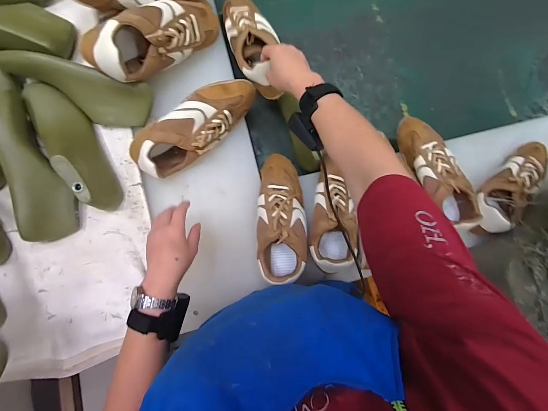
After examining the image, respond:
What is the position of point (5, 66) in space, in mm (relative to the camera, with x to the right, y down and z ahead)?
(-470, -243, 486)

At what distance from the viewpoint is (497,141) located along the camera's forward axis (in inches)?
25.90

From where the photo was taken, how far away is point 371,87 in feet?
2.199

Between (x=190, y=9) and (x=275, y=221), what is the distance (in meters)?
0.420

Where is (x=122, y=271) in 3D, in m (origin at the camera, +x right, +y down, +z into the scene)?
(-0.297, 0.130, 0.544)

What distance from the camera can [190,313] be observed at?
1.807ft

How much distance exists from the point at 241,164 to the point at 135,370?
14.90 inches

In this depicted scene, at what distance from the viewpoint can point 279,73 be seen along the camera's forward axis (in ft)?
1.456

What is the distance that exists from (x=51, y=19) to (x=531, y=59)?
1092 millimetres

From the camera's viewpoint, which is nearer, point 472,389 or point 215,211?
point 472,389

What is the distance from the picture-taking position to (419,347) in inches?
7.91

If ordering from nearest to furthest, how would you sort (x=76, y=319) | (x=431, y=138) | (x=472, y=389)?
(x=472, y=389)
(x=76, y=319)
(x=431, y=138)

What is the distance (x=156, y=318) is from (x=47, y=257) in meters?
0.327

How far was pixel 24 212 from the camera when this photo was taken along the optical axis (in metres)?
0.486

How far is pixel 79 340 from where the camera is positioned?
539mm

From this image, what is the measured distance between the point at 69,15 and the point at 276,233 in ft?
1.975

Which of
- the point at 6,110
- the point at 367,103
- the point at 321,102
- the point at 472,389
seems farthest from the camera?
the point at 367,103

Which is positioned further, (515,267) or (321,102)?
(515,267)

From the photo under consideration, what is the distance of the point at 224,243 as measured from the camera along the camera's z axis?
1.883 feet

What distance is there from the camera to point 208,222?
574 mm

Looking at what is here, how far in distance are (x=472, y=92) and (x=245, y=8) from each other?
0.585m

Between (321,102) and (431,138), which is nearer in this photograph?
(321,102)

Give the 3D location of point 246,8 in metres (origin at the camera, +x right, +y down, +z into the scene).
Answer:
(-0.057, -0.411, 0.581)
